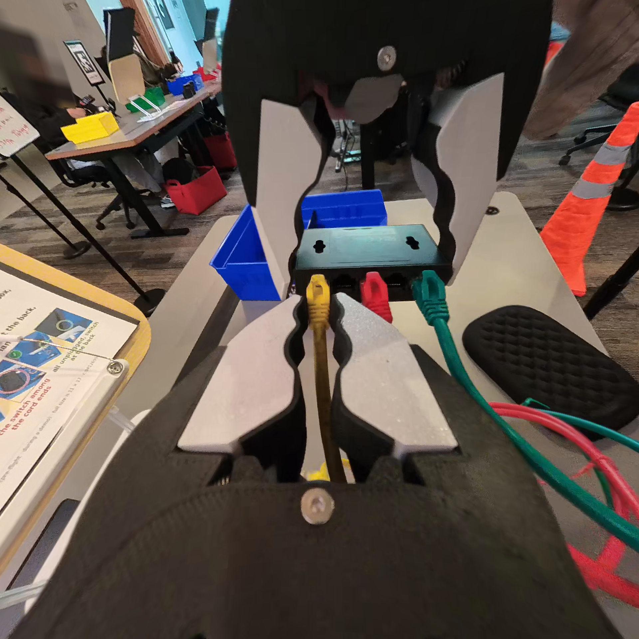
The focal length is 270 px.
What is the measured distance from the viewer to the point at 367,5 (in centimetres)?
7.7

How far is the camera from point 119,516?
51 millimetres

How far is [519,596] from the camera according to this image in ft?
0.129

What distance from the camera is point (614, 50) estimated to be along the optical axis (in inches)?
6.15

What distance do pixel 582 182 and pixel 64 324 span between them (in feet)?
5.241

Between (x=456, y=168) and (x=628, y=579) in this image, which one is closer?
(x=456, y=168)

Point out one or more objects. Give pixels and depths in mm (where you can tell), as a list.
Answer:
- red plug (375, 294): 135 mm
- instruction board (52, 363): 233 mm
- white table (501, 259): 486 mm
- yellow cord (317, 304)
- blue bin (242, 266): 445 mm
- orange cone (587, 207): 1071 mm

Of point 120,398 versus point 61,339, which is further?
point 120,398

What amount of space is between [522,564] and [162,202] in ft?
10.544

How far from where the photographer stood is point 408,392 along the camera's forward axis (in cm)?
7.6

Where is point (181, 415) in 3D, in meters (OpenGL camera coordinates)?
(-0.036, -0.025, -0.070)

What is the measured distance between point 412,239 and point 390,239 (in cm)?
1.4

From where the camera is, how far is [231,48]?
8.5cm

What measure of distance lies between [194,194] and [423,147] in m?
2.729

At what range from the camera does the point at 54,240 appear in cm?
270.9

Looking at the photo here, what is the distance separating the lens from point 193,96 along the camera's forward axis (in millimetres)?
2341

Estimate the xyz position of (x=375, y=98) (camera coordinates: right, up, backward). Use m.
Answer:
(0.024, 0.093, -0.113)

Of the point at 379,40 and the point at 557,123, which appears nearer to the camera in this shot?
the point at 379,40
